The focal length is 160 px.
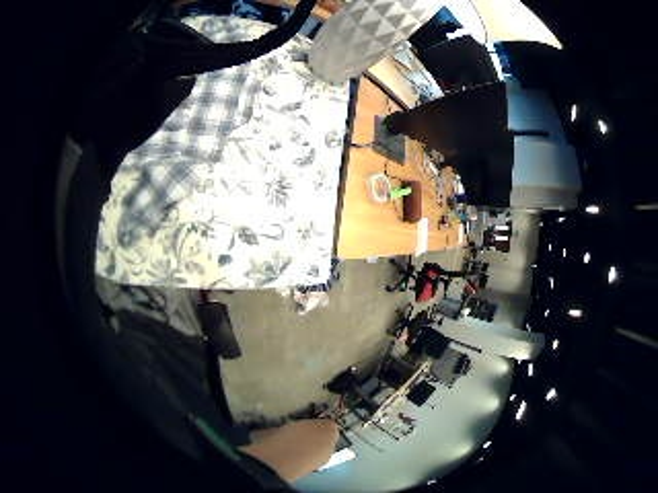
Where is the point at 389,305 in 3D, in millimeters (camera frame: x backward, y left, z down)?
(-2419, -967, 1366)

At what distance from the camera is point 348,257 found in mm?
572

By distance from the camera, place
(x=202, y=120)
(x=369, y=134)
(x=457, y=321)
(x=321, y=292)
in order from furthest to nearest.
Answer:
1. (x=457, y=321)
2. (x=321, y=292)
3. (x=369, y=134)
4. (x=202, y=120)

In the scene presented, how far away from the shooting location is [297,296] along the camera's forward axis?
135.1 cm

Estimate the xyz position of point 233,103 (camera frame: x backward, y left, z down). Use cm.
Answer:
(-25.4, 21.6, -26.5)

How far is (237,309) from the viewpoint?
112.4cm

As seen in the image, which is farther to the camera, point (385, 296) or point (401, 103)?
point (385, 296)

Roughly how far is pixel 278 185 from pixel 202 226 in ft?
0.617

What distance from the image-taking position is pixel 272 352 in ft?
4.365

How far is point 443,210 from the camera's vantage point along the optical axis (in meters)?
1.125

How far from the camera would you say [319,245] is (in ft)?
1.413

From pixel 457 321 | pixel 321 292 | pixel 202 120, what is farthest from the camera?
pixel 457 321

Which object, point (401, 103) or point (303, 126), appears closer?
point (303, 126)

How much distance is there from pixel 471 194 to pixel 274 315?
2.012 meters

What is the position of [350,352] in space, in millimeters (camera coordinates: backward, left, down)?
(-2054, -285, 2013)

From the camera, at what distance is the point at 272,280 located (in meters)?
0.364

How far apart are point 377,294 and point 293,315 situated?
1.290m

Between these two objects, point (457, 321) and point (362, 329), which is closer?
point (362, 329)

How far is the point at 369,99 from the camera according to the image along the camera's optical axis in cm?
54.1

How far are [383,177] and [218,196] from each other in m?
0.539

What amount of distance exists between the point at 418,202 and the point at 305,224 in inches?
22.23

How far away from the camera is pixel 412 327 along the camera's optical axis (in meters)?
2.380

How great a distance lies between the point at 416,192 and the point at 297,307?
145.2 centimetres
